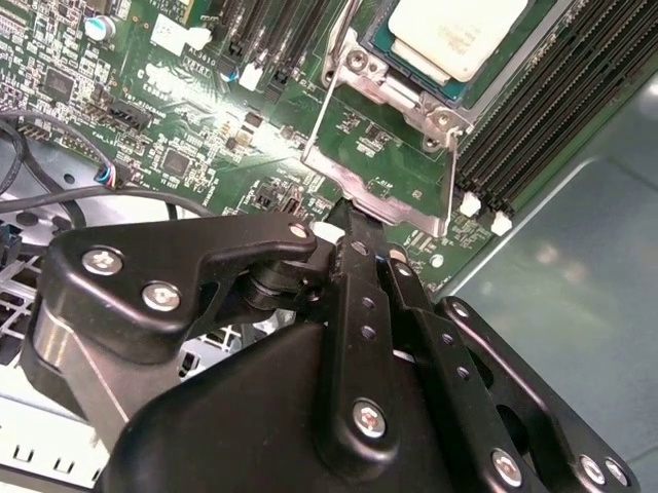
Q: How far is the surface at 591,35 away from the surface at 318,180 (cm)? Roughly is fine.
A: 13 cm
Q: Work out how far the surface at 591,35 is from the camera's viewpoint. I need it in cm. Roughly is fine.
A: 17 cm
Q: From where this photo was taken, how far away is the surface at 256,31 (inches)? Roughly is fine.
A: 6 in
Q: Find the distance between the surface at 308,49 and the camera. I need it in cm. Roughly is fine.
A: 17 cm
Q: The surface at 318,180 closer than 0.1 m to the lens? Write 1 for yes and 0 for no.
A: 0
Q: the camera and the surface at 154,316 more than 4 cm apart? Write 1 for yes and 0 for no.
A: 1
